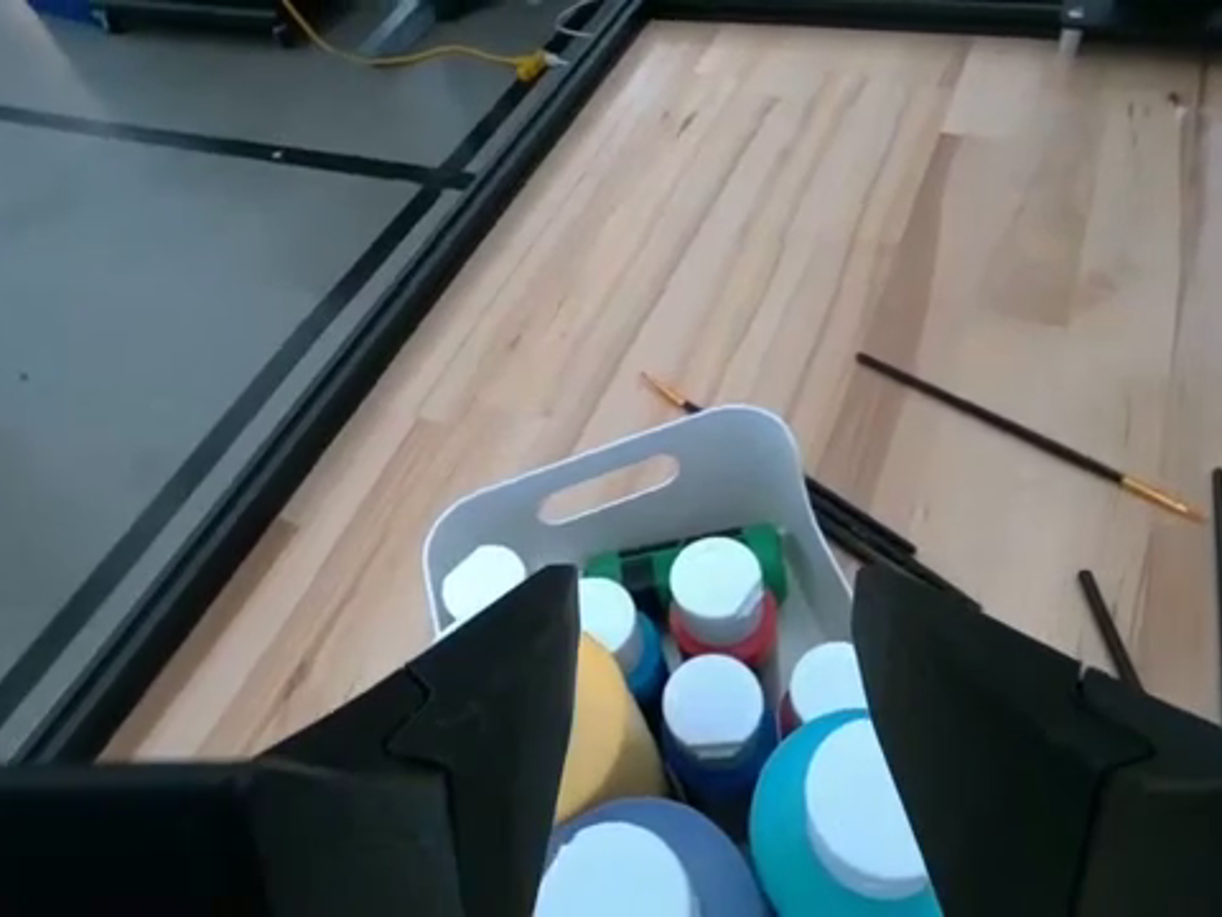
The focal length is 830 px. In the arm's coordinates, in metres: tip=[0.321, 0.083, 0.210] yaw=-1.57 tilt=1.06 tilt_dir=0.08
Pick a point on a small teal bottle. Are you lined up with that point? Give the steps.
Small teal bottle: at (838, 864)
Going straight down, the gripper lands at: (753, 802)
Gap right in the image ≈ 0.014 m
Gap up in the image ≈ -0.018 m
Image right, in the arm's axes = (cos(yaw), sin(yaw)) = (cos(-1.57), sin(-1.57)) = (0.001, -1.000)
Image up, in the arm's axes = (-sin(yaw), cos(yaw)) = (1.000, 0.001)
Move = gap right * image right + gap up * image up = 0.014 * (0.001, -1.000) + (-0.018) * (1.000, 0.001) = (-0.018, -0.014) m
New position = tip + move = (0.321, 0.083) + (-0.018, -0.014) = (0.303, 0.069) m
Length of the move = sqrt((-0.018)^2 + (-0.014)^2) = 0.023 m
Lined up (within 0.02 m)? 0.023 >= 0.02, so no
